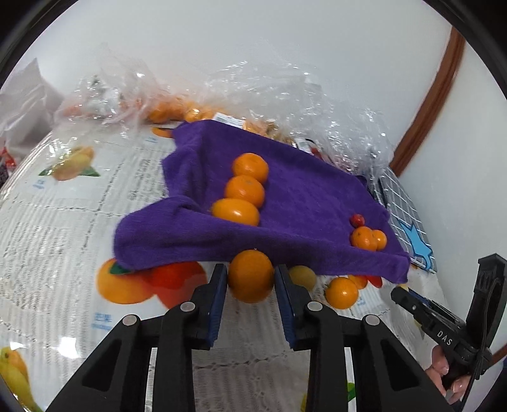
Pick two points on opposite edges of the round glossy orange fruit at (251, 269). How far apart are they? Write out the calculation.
Actual size ≈ 3.3 cm
Endpoints: (251, 249), (251, 303)
Size in the image = 303 - 249 = 54 px
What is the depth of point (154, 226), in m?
0.119
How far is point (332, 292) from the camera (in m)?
0.161
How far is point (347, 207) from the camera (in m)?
0.318
